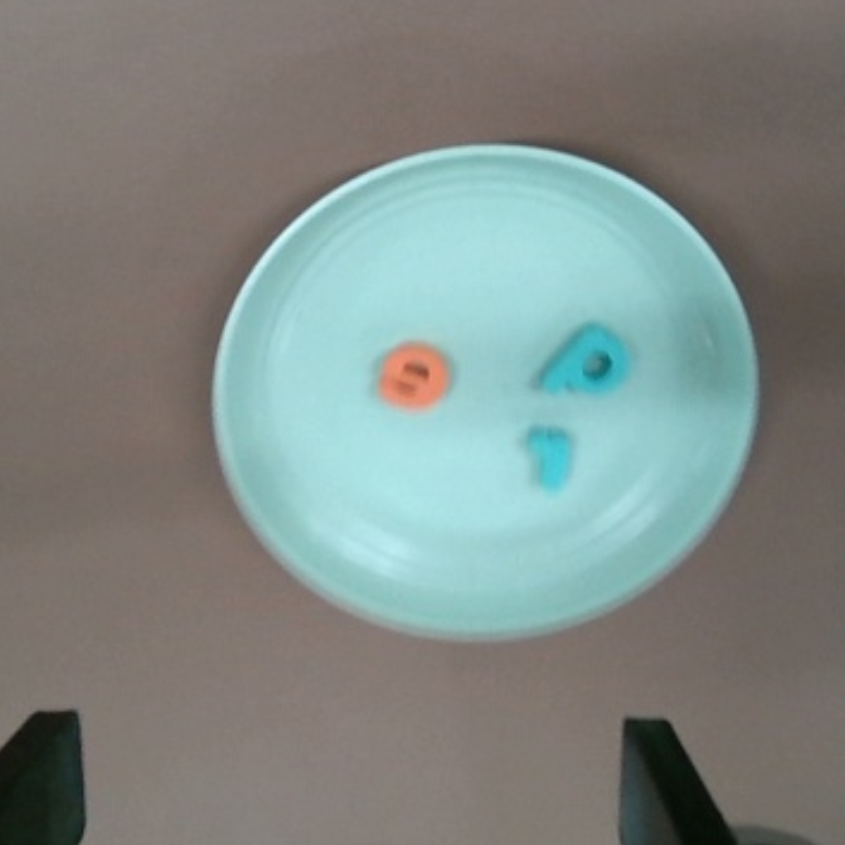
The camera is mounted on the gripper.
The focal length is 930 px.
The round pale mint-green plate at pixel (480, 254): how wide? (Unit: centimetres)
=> 19.8
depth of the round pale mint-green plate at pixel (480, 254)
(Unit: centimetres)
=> 33.6
